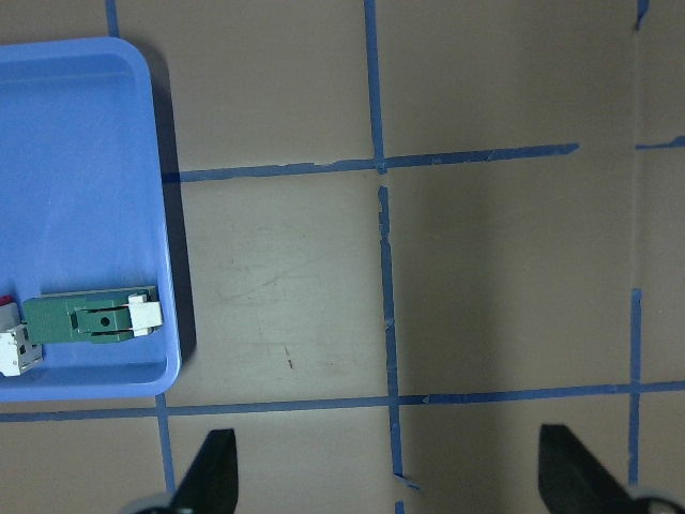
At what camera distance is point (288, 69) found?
1.509 ft

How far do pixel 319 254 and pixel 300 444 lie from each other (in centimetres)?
20.1

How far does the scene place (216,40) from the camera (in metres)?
0.458

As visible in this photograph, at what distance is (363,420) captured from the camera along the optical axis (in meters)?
0.508

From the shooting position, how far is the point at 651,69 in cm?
44.9

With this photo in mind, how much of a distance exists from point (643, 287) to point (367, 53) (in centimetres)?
34.7

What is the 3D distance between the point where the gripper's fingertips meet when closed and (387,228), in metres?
0.331

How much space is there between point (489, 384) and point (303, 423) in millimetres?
194

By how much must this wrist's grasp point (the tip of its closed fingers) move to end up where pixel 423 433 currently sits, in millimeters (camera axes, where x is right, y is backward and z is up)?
(66, -348, -123)

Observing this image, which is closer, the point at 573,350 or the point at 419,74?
the point at 419,74

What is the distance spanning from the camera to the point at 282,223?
481mm

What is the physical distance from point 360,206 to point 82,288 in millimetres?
288

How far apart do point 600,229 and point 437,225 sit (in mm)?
156

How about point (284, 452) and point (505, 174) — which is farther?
point (284, 452)

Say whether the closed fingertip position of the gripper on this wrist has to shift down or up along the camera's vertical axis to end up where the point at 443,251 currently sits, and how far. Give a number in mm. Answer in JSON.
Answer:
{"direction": "up", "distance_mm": 63}

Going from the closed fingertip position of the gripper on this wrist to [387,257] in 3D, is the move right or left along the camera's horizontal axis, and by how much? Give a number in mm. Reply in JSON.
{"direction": "right", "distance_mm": 28}

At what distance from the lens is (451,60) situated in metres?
0.454

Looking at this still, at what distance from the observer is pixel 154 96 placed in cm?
46.7

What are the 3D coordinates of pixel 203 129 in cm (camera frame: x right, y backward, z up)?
(-13.6, -47.0, 12.1)

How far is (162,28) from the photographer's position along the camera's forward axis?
1.503 ft

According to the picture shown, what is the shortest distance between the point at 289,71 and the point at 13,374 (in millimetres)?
389

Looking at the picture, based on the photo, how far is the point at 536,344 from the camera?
19.32 inches

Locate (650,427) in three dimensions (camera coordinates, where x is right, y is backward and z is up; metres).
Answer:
(0.307, -0.500, -0.174)

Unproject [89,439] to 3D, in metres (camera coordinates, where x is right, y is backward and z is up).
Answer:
(-0.272, -0.521, -0.194)

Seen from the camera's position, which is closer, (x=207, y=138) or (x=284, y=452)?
(x=207, y=138)
